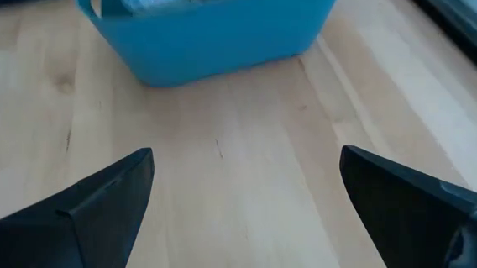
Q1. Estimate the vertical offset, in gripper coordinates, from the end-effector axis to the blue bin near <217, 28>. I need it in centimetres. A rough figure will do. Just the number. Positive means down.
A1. -4

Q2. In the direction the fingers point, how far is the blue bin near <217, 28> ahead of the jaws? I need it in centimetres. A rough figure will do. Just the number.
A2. 18

